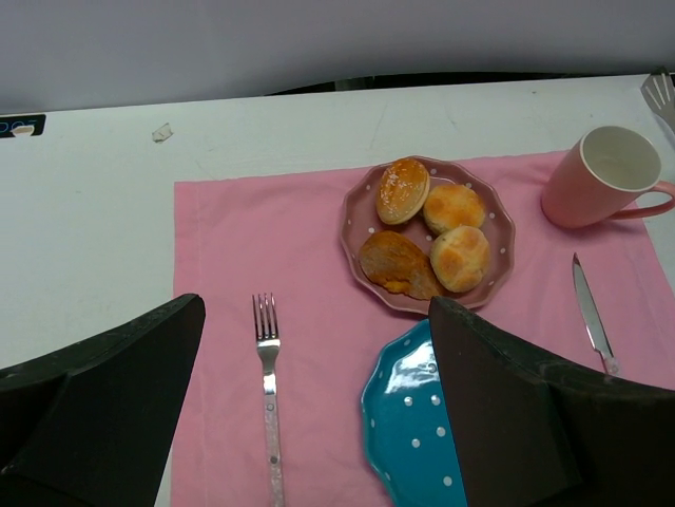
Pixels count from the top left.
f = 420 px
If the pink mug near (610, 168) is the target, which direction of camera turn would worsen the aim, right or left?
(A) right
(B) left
B

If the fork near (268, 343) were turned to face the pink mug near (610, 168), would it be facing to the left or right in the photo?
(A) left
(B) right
B

